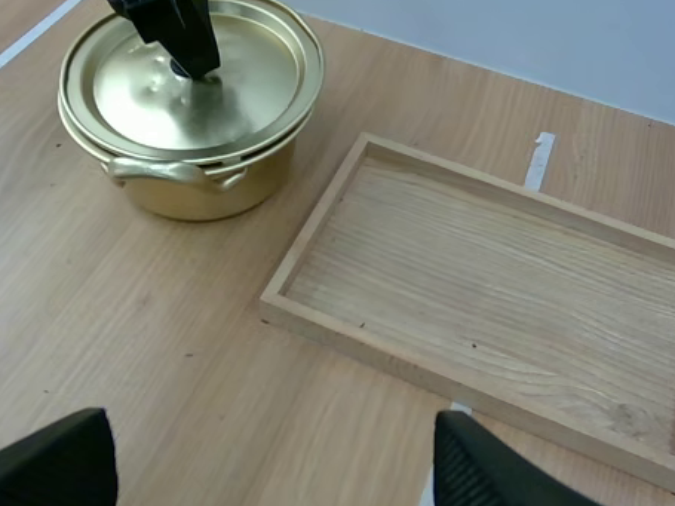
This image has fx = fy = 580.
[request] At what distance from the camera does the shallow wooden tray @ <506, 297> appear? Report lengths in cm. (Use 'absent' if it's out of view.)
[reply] 37
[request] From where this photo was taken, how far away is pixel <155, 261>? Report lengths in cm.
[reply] 38
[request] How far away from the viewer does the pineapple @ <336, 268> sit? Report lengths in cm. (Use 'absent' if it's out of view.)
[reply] absent
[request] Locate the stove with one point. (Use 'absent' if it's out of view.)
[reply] absent
